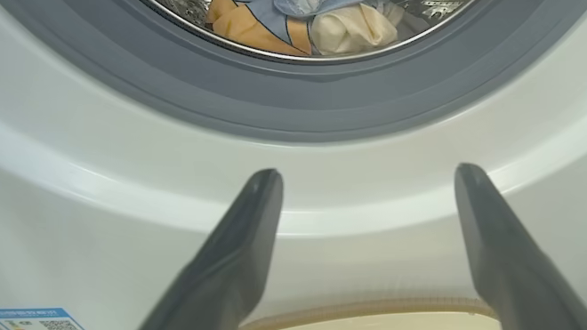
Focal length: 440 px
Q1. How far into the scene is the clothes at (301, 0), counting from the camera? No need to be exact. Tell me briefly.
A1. Close to 32 centimetres.

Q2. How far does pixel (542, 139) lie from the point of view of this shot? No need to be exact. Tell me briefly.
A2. Looks like 26 centimetres.

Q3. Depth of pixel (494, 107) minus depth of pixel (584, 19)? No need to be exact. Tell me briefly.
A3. That's about 5 centimetres.

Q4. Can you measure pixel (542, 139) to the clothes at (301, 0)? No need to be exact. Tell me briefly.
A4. About 20 centimetres apart.

